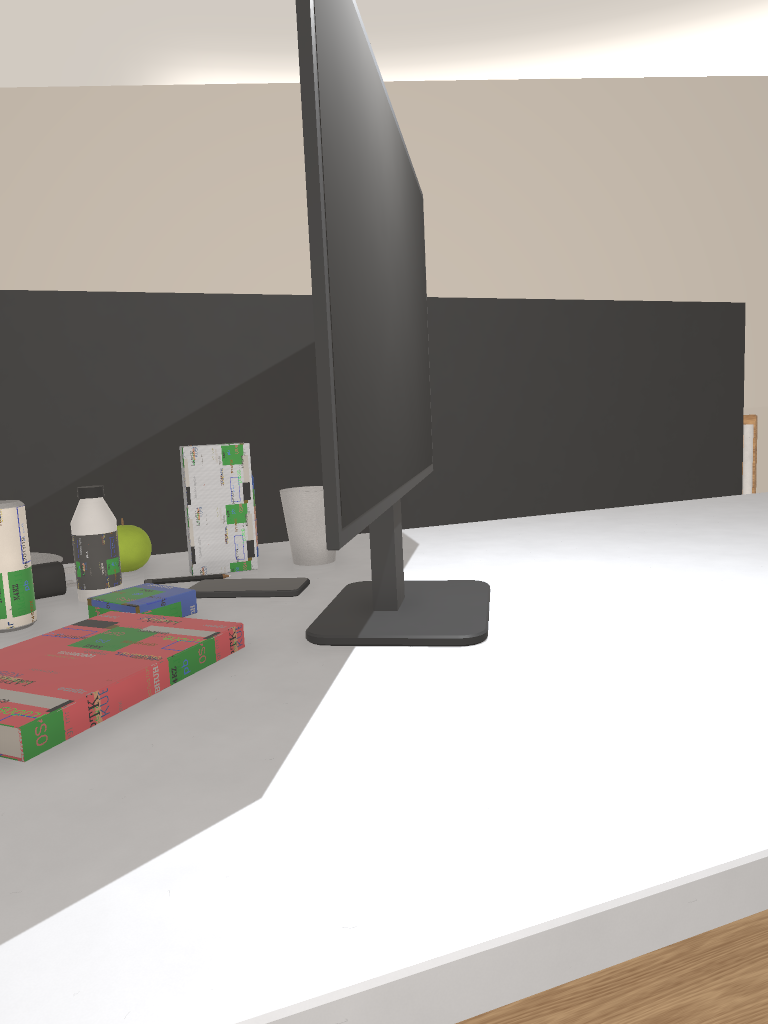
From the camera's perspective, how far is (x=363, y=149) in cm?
53.5

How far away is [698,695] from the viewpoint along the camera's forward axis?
1.637 feet

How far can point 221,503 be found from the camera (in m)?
0.98

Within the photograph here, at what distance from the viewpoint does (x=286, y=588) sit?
847mm

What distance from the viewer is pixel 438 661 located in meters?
0.59

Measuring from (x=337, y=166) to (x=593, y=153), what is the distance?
363.0cm

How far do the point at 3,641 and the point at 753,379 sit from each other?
3901 millimetres

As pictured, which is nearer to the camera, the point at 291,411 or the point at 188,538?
the point at 188,538

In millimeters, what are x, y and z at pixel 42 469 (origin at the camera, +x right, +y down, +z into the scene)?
(-590, -73, 1232)

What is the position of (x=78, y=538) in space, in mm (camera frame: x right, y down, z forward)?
(-364, 32, 849)

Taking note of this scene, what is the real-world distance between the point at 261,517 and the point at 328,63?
100.7cm

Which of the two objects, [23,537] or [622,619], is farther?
[23,537]

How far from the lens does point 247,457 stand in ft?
3.24

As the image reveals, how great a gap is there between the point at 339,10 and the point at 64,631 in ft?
1.78

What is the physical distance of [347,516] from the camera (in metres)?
0.45

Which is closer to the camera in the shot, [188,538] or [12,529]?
[12,529]

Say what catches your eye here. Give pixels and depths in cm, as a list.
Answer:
- box (219, 508): 97.9 cm
- cup (306, 525): 100.3 cm

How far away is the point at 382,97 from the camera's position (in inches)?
24.99
